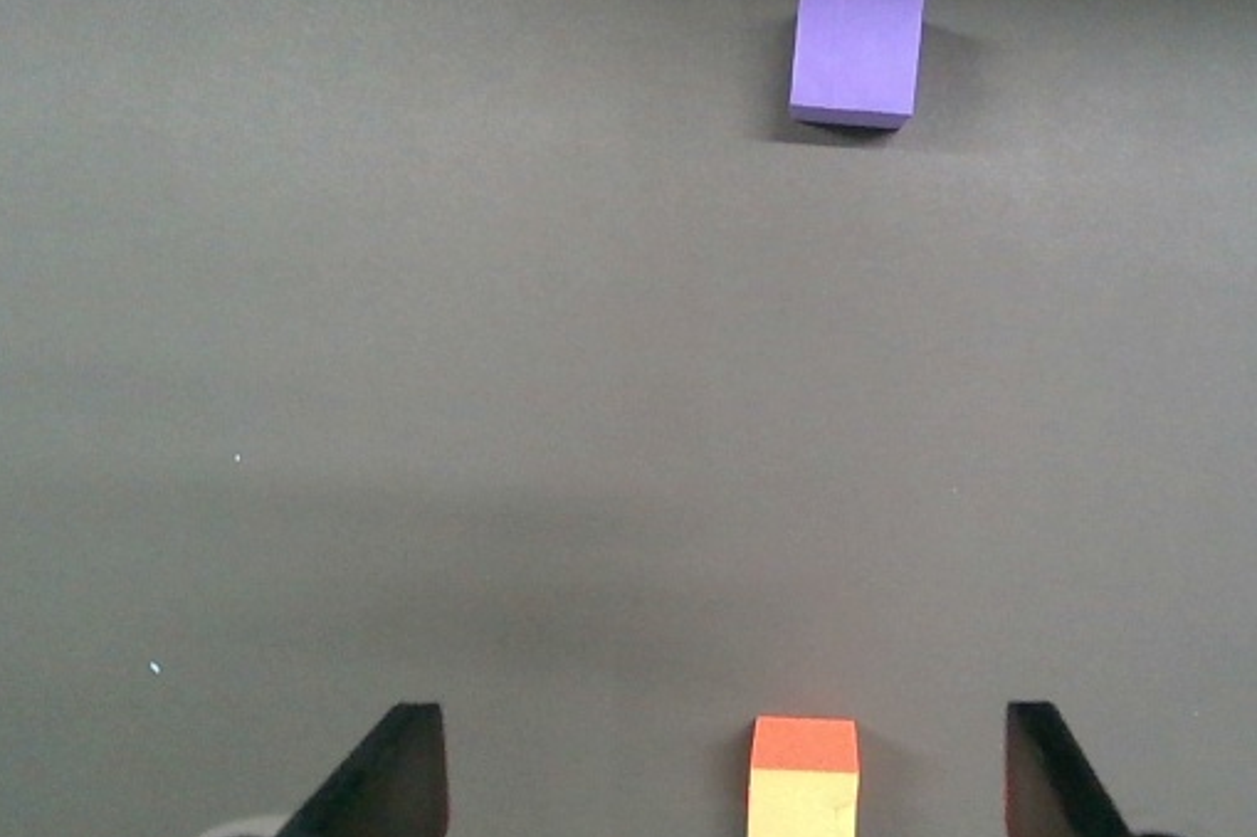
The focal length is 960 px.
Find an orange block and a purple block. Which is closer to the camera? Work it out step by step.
Orange block: pixel (803, 796), depth ~ 52.9 cm
Purple block: pixel (860, 50), depth ~ 46.8 cm
Comparison: 46.8 < 52.9
Closer to the camera: purple block
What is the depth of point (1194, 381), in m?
0.543
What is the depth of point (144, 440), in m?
0.576
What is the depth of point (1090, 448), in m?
0.552
